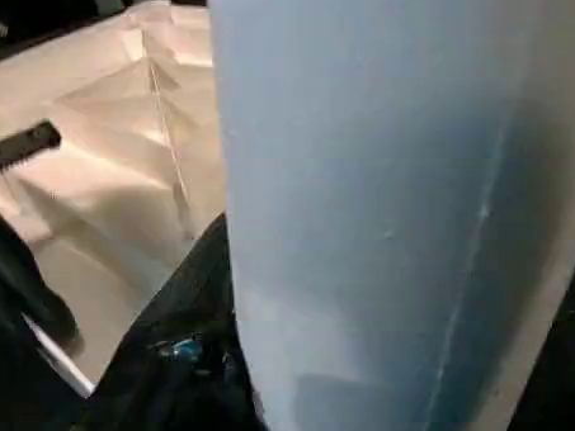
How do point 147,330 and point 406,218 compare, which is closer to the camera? point 406,218
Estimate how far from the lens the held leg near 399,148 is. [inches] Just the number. 1.8
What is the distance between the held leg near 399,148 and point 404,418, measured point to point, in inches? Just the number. 1.4
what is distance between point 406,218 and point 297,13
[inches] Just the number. 0.8
